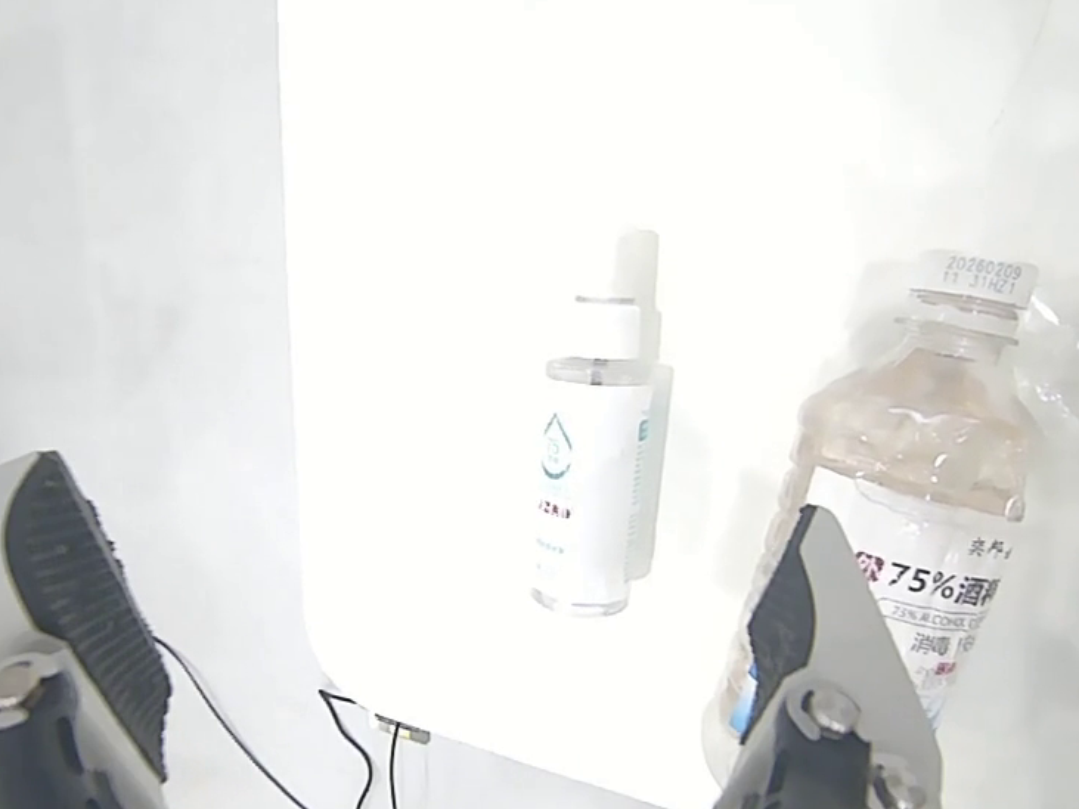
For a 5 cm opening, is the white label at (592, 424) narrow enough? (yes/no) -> yes
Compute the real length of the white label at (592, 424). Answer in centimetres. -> About 8.1 cm, I think.
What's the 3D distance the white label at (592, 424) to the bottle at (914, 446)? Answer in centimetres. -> ~9.6 cm
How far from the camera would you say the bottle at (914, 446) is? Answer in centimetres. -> I'd say 18.9 cm.
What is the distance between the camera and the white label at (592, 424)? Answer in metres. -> Looks like 0.248 m.
